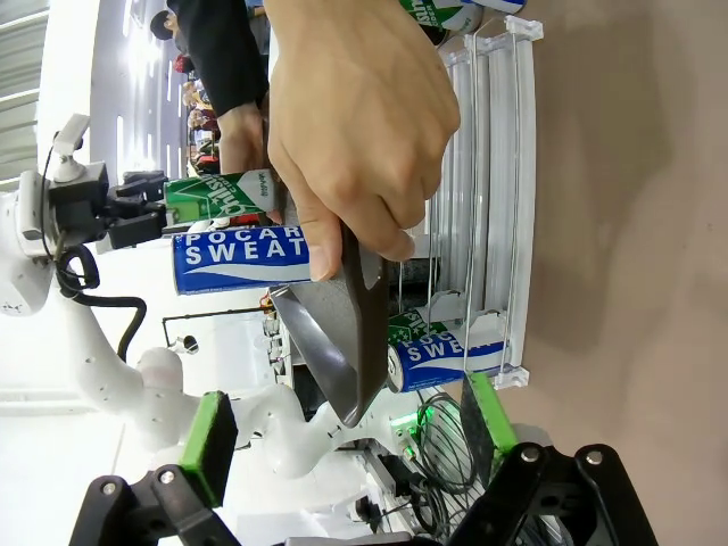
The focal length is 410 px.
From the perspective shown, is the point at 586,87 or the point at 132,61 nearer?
the point at 586,87

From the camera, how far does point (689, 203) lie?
8.79 inches

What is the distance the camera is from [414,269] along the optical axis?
55.7 cm

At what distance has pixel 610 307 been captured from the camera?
1.007 feet

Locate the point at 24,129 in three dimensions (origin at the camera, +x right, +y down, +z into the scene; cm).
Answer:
(-337.4, -153.5, 287.9)

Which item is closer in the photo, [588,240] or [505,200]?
[588,240]

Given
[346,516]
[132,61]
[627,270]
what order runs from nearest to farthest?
[627,270], [346,516], [132,61]

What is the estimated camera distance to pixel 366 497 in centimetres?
123.3

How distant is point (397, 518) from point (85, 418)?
422.1 cm

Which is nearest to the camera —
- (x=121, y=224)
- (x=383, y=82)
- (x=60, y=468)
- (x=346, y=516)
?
(x=383, y=82)

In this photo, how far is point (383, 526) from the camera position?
1.126 meters

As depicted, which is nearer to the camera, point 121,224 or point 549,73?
point 549,73

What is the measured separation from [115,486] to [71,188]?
1.282ft

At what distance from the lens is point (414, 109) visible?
192 mm

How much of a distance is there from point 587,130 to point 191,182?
409 millimetres

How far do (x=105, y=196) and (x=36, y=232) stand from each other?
0.300 ft

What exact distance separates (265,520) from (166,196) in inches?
49.63

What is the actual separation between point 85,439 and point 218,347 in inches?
87.98

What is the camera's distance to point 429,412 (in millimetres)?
939

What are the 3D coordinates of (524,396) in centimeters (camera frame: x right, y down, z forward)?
(17.7, 12.5, 42.5)

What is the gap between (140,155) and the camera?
5025 mm

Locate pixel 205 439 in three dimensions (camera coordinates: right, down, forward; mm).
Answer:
(-53, 52, 124)

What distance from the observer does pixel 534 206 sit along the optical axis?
0.381 meters
